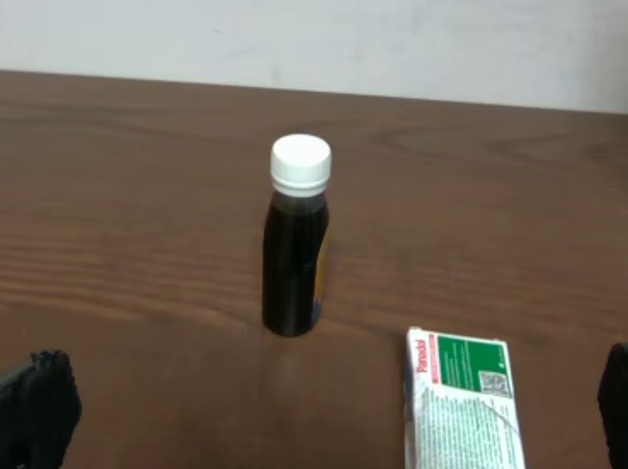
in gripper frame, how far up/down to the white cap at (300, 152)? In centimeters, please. 3.5 centimeters down
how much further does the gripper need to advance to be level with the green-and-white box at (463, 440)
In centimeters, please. 9.0 centimeters
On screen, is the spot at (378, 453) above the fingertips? No
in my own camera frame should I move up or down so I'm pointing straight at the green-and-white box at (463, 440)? Down
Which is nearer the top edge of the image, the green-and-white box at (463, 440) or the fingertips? The fingertips
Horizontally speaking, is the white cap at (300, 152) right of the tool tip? No
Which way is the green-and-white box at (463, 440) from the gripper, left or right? Right
